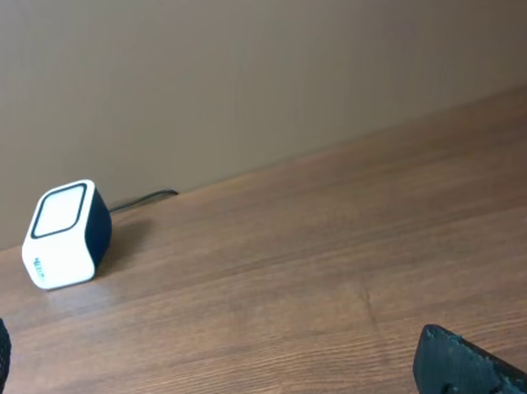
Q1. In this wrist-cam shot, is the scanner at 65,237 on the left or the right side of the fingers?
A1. left

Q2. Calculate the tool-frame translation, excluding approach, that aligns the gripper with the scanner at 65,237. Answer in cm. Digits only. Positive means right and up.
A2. (-17.4, -18.6)

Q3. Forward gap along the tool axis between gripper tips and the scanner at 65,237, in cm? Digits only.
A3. 35.1

